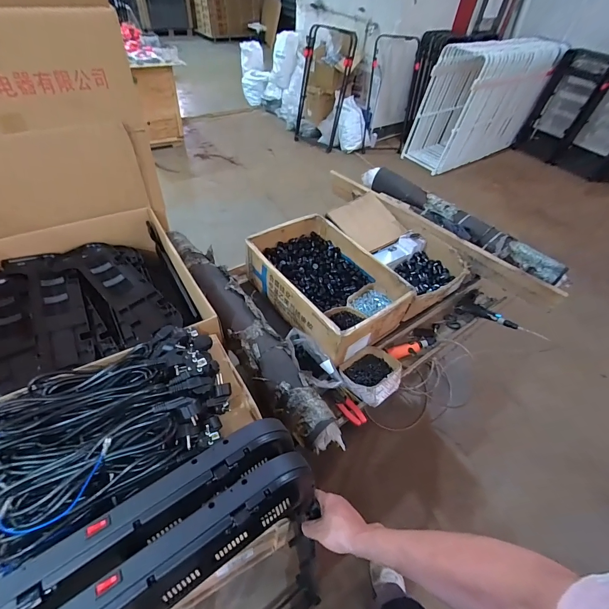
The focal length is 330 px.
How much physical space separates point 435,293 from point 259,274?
0.645m

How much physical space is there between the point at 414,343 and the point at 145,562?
0.942 metres

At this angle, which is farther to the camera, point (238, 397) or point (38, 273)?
point (38, 273)

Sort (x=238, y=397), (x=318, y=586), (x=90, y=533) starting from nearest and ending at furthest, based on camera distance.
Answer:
1. (x=90, y=533)
2. (x=238, y=397)
3. (x=318, y=586)

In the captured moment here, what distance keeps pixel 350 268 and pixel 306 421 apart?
0.682 metres

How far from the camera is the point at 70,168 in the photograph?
0.908 m

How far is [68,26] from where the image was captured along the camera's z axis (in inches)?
28.65

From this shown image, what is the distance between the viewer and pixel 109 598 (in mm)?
375

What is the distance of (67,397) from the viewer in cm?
53.9

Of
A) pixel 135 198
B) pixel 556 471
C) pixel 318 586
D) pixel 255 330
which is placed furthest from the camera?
pixel 556 471

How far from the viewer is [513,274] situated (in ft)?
4.151

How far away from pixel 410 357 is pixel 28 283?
46.66 inches

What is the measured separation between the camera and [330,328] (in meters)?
0.926

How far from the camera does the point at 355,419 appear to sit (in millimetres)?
930

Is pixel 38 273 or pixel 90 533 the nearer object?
pixel 90 533

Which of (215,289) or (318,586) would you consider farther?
(318,586)

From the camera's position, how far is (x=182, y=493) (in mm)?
454

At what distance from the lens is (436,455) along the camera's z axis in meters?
1.543

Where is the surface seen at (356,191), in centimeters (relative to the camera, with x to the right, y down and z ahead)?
(24.6, -53.2, 153.8)

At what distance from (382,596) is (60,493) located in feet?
3.933

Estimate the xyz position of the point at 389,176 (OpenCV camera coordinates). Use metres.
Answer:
(0.414, -0.628, 1.597)

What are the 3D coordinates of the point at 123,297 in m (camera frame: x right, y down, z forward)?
(-0.495, -0.020, 0.894)

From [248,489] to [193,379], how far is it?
192 millimetres
